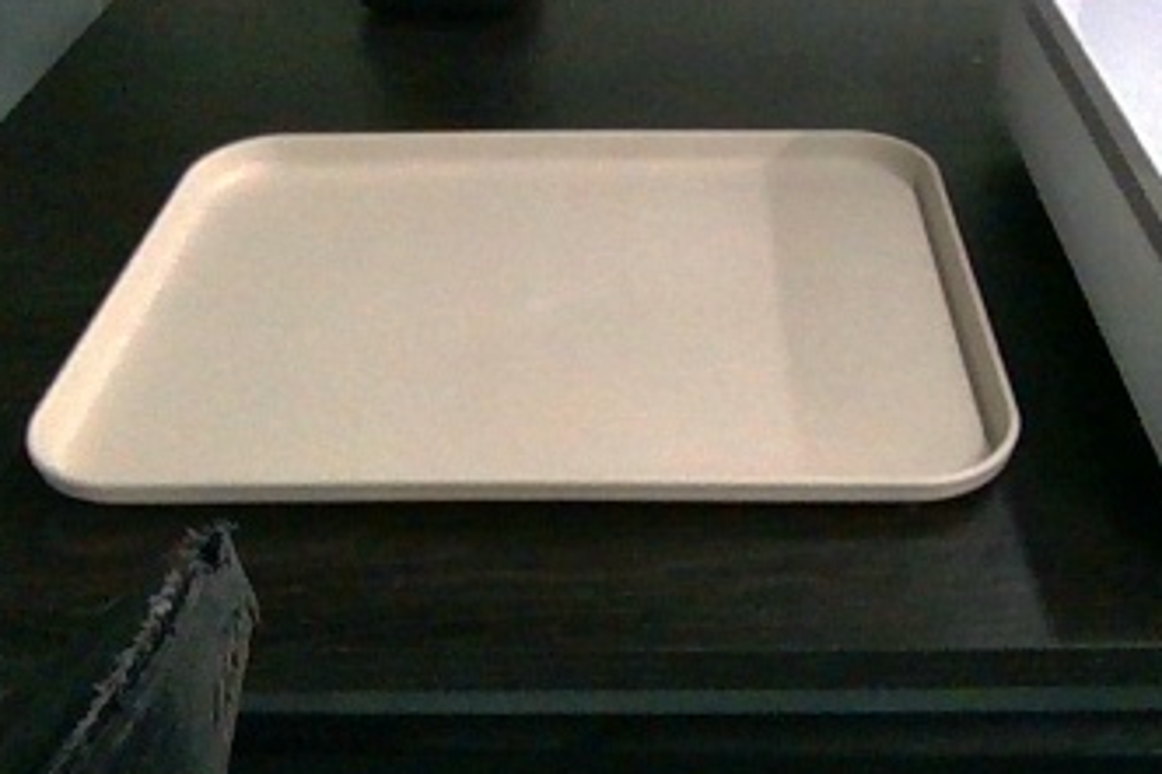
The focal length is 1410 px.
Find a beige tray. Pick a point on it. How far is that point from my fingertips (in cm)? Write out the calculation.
Where the fingertips would meet: at (805, 552), depth ~ 10.0 cm
Beige tray: at (379, 316), depth ~ 49.8 cm
Ahead = object depth - fingertip depth = 49.8 - 10.0 = 39.8 cm
Right of the fingertips ~ -11.6 cm
Down from the fingertips ~ 0.6 cm
Straight-line distance = sqrt(ahead**2 + right**2 + down**2) = sqrt(39.8**2 + (-11.6)**2 + 0.6**2) = 41.5 cm
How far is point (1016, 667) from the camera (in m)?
0.37
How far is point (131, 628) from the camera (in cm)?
8.4
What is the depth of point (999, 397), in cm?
43.6
